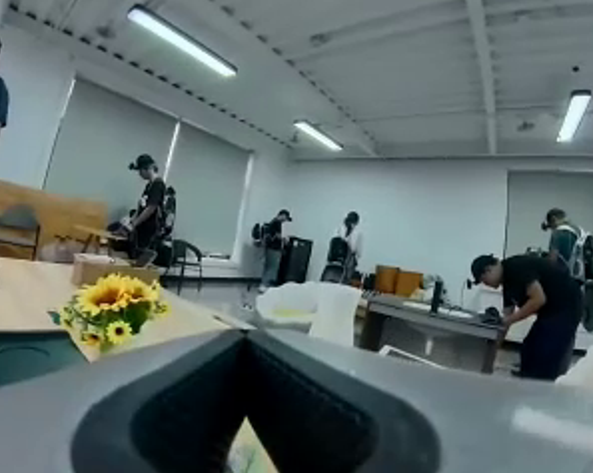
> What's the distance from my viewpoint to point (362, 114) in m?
4.05 metres
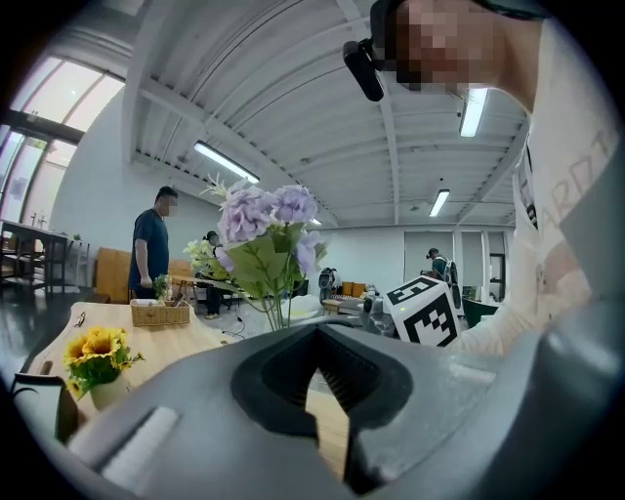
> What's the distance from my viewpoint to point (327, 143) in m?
1.86 metres
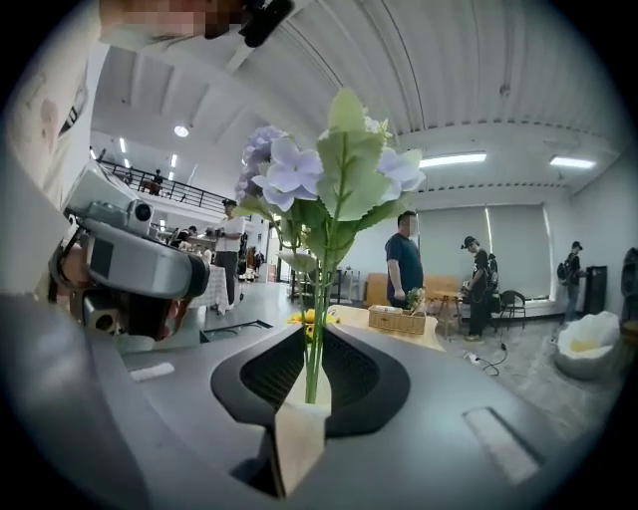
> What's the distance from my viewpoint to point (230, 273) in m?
2.01 metres
